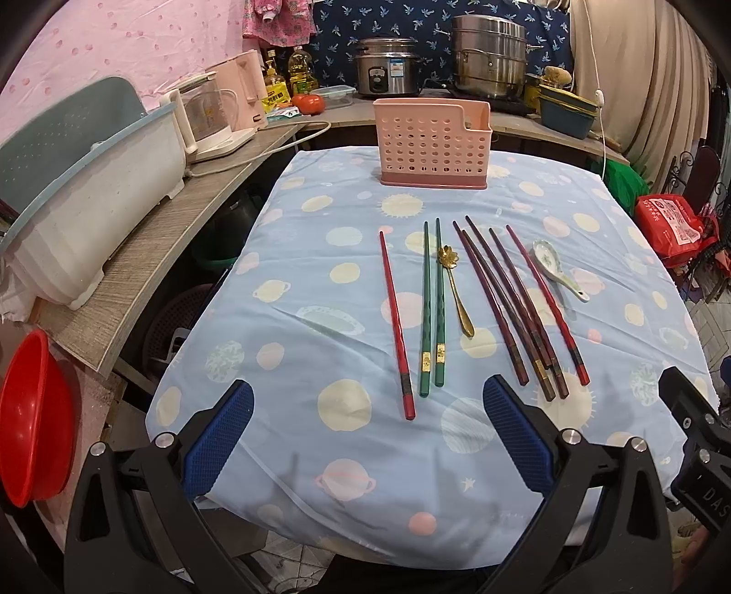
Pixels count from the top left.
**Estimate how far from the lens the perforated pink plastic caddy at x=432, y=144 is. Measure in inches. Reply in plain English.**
From the viewpoint of this photo, the perforated pink plastic caddy at x=432, y=144 is 15.1 in away.

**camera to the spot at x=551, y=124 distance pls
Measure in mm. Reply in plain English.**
The estimated depth of the spot at x=551, y=124 from the camera is 641 mm.

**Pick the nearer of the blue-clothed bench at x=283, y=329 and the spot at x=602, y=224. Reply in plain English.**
Between the blue-clothed bench at x=283, y=329 and the spot at x=602, y=224, the one more in the foreground is the blue-clothed bench at x=283, y=329.

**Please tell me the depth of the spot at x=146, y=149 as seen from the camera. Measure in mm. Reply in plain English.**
In camera coordinates, the spot at x=146, y=149 has a depth of 312 mm.

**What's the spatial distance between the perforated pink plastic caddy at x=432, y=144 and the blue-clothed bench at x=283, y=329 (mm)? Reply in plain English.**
The blue-clothed bench at x=283, y=329 lies at a distance from the perforated pink plastic caddy at x=432, y=144 of about 346 mm.

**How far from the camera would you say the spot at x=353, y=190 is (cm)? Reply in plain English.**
The range from the camera to the spot at x=353, y=190 is 45.4 cm.

